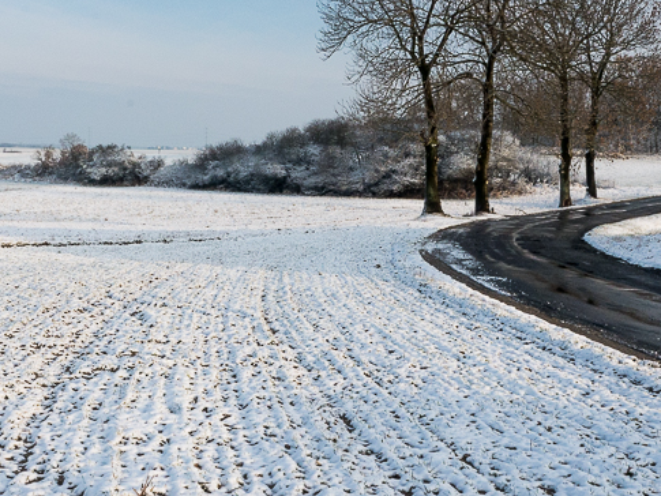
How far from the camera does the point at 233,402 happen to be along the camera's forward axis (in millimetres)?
6944

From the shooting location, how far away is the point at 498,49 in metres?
26.5

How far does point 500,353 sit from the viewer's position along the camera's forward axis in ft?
29.5

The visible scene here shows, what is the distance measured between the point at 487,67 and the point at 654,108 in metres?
12.5

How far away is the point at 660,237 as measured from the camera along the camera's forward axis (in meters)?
20.5

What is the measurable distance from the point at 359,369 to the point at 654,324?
17.7 ft

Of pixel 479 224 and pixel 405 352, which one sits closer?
pixel 405 352

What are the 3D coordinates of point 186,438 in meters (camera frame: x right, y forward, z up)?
(-1.42, 6.00, -1.80)

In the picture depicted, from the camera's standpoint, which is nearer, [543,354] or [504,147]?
[543,354]

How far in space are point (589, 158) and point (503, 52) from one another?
40.2 feet

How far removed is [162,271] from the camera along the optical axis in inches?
568

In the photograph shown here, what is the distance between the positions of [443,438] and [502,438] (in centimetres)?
54

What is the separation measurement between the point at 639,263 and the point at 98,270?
13156 mm

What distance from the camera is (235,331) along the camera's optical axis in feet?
31.6

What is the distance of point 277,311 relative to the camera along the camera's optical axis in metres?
10.9

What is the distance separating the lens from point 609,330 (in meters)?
10.5

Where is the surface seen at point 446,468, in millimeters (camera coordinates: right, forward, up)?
(912, 5742, -1828)

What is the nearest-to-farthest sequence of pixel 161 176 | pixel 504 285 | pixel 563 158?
pixel 504 285
pixel 563 158
pixel 161 176

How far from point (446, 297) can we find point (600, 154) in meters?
26.7

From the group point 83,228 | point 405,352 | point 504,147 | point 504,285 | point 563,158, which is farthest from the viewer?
point 504,147

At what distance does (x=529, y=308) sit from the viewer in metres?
11.6

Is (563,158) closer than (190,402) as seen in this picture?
No

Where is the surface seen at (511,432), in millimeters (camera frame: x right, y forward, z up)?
(1643, 6523, -1711)
